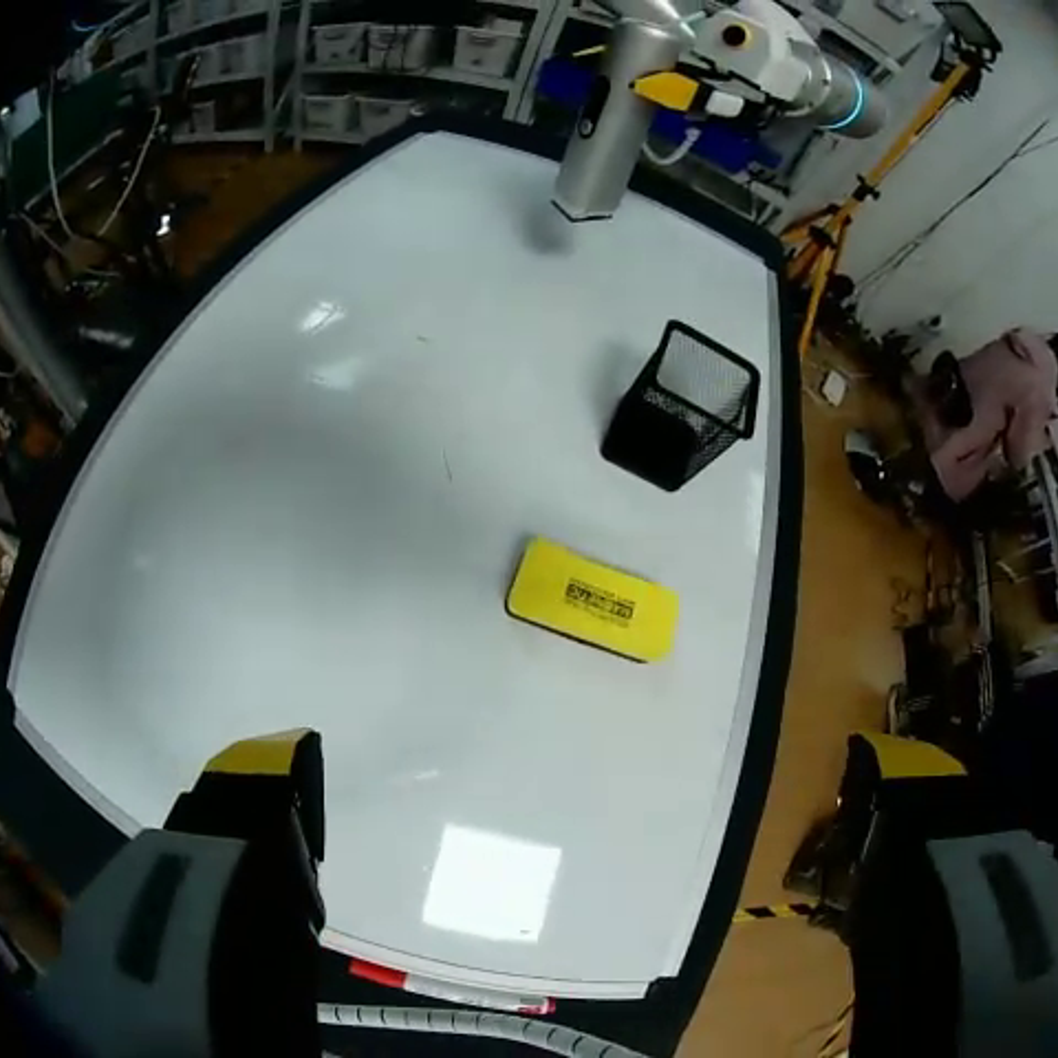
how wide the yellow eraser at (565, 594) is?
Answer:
5.0 centimeters
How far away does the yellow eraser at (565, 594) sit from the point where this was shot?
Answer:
29.2 centimeters
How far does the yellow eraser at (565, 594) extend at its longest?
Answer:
10.9 centimeters
